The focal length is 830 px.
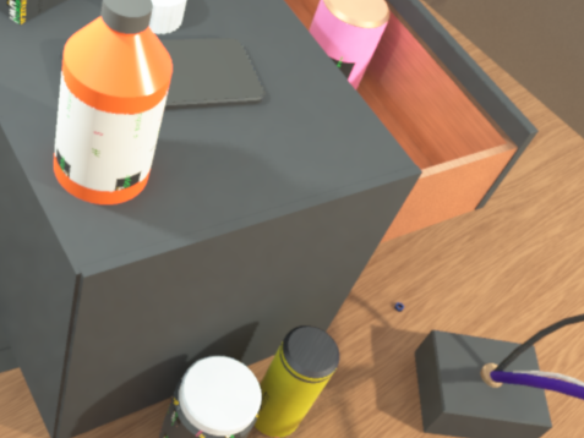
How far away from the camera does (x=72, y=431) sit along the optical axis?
741 millimetres

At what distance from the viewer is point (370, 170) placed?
0.69 metres

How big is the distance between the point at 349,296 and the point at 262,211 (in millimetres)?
347

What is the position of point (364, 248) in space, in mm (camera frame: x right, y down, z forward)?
(67, 28, 769)

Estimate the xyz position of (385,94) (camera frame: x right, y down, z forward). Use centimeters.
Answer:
(10.6, -14.1, 94.4)

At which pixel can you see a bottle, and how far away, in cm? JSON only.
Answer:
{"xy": [112, 100], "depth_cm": 51.0}

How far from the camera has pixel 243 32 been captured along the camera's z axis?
0.75 m

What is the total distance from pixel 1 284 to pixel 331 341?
30.5 centimetres

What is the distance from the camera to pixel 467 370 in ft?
2.83

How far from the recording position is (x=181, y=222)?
0.60 metres

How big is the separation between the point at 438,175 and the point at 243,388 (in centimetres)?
26.3

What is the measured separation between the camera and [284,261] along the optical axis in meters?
0.69

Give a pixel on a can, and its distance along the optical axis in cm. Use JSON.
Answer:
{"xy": [295, 379], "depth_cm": 72.1}

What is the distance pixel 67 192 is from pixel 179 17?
0.22 m

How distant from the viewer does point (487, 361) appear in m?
0.88

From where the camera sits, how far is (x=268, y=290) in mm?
726
